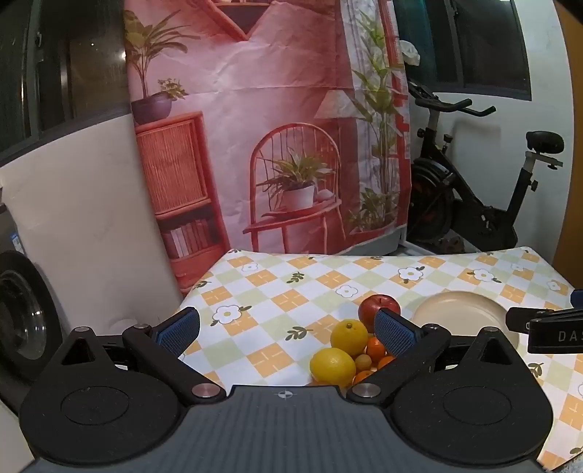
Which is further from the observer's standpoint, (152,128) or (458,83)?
(458,83)

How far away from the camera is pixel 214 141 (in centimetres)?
80.0

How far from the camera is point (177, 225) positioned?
2.710 feet

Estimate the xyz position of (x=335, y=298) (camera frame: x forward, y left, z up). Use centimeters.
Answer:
(51.4, -9.6, -10.0)

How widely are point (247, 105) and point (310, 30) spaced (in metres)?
0.42

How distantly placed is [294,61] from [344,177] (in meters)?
0.53

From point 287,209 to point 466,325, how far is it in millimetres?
774

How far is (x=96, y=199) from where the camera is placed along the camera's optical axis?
90.6cm

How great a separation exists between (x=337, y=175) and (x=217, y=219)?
0.53m

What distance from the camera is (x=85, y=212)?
892 millimetres

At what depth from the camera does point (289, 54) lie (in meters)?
0.81

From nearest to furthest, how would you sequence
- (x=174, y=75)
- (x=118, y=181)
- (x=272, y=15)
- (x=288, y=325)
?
1. (x=288, y=325)
2. (x=174, y=75)
3. (x=272, y=15)
4. (x=118, y=181)

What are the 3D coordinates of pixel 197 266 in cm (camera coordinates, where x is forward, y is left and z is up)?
(90.5, 30.5, -7.1)

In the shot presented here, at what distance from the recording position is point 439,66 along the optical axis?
52.26 inches

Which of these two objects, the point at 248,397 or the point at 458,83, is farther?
the point at 458,83

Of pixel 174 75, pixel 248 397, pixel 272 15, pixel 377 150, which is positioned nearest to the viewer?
pixel 248 397

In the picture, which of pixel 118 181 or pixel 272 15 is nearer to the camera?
pixel 272 15

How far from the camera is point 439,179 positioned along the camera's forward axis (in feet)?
4.14

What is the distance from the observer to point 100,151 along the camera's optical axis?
85.2 centimetres

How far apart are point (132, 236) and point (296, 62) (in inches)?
37.56

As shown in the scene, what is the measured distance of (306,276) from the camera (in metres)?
0.60

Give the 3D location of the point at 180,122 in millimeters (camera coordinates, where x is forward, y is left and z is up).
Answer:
(722, 317, 374)

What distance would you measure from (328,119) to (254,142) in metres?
0.33
